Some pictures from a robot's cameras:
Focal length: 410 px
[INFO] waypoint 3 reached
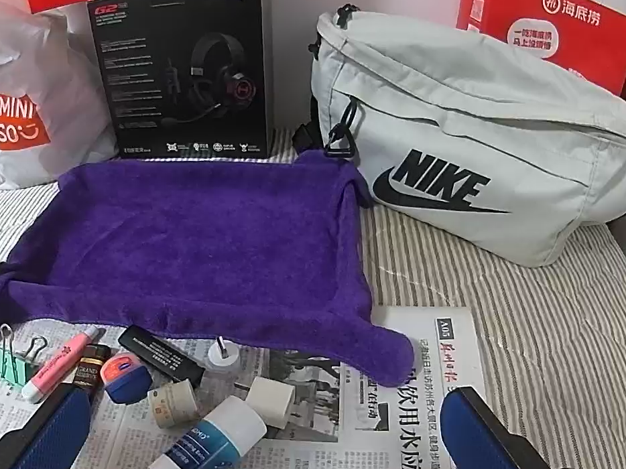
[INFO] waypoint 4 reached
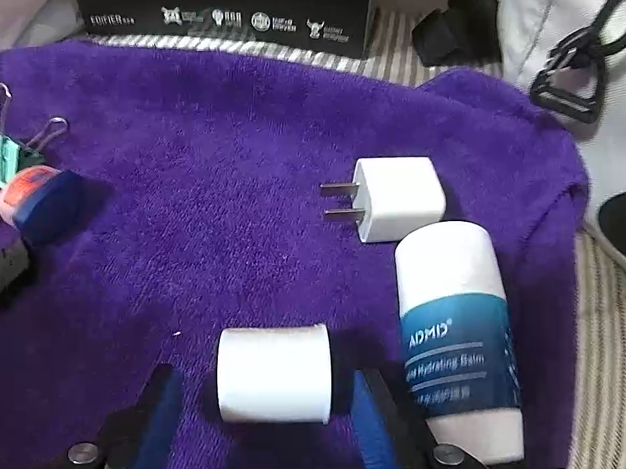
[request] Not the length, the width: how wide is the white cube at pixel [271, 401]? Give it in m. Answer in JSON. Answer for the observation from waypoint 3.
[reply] {"estimate_m": 0.030}
